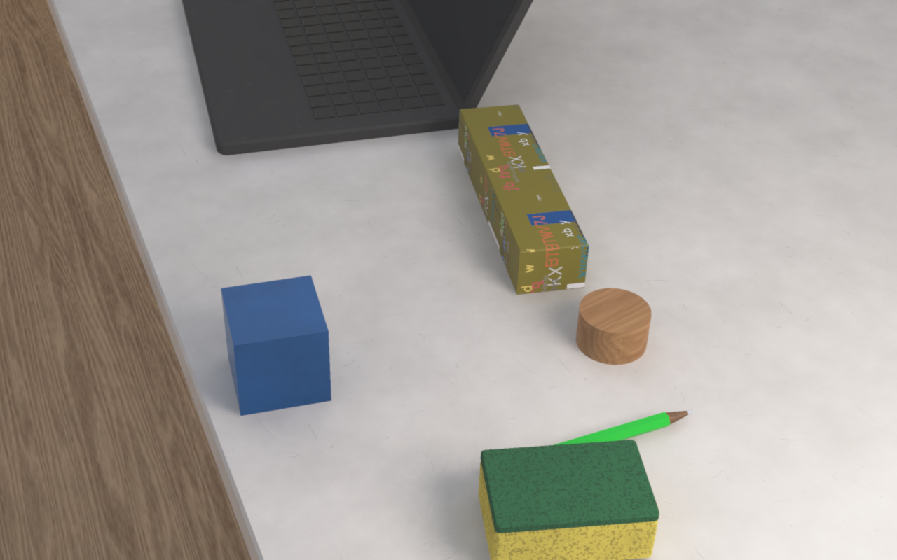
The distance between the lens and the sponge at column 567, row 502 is 27.2 inches.
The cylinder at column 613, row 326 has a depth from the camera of 32.6 inches.
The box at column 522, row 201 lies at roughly 36.3 inches from the camera.
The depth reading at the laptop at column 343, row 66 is 44.4 inches.
